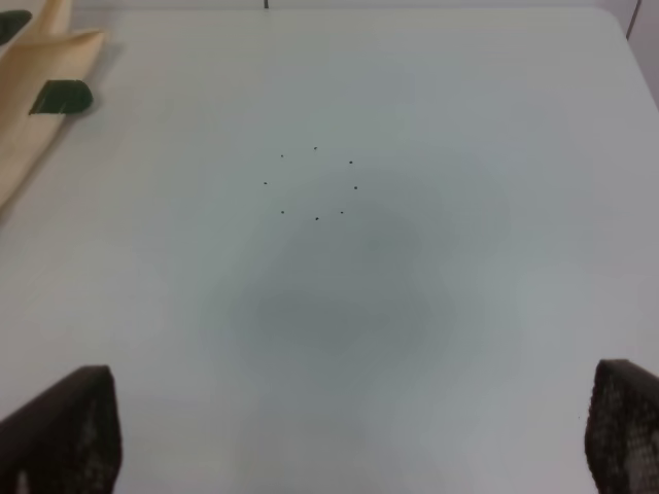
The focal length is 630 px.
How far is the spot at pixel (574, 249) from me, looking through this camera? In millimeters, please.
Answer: 472 millimeters
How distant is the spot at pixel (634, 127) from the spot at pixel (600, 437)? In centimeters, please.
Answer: 51.8 centimeters
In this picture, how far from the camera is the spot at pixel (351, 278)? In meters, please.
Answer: 0.457 meters
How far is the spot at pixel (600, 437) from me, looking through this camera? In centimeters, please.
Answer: 12.7 centimeters
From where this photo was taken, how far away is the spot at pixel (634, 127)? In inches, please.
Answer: 22.5 inches
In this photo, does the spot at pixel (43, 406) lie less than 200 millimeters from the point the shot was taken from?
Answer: Yes
